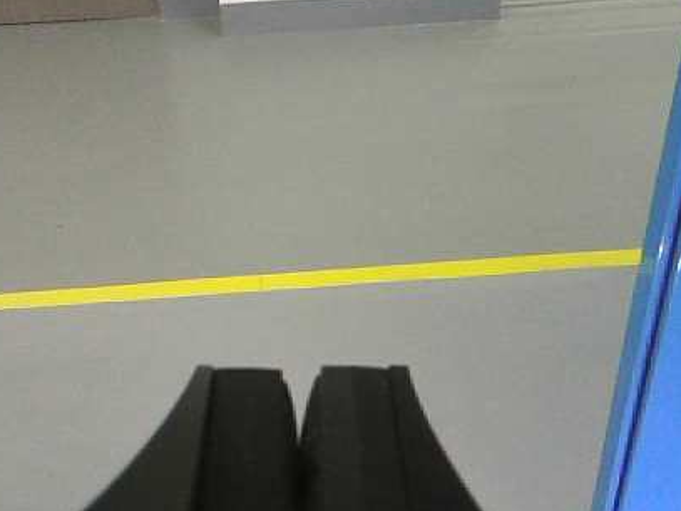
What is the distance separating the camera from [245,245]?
5.826 feet

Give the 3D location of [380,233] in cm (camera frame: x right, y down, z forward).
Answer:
(8.7, -4.7, 179.9)

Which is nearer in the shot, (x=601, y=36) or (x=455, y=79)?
(x=455, y=79)

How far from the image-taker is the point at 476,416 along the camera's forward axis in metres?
1.36

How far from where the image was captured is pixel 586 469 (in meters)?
1.27

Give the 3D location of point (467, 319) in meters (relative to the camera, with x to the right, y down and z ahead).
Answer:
(0.235, 0.118, 1.557)

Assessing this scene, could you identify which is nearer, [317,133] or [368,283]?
[368,283]

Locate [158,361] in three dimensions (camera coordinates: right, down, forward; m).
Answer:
(-0.326, 0.189, 1.479)

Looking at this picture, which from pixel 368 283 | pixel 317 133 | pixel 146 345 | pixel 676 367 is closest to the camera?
pixel 676 367

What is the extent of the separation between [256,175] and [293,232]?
278 mm

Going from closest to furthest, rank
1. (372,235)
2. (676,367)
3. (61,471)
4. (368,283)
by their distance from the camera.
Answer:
(676,367)
(61,471)
(368,283)
(372,235)

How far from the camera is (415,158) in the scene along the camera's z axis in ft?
6.78

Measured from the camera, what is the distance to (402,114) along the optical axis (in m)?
2.28

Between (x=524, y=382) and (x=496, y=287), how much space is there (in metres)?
0.26

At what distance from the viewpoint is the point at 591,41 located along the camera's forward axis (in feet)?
8.74

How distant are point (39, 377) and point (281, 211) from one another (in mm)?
663

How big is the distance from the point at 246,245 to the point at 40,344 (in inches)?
18.50

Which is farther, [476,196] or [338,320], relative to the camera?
[476,196]

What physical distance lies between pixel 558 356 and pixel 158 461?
4.715 feet

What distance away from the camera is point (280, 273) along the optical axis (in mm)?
1691

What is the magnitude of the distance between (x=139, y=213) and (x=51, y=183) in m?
0.30

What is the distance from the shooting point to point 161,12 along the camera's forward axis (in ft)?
9.88

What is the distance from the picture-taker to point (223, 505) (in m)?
0.09
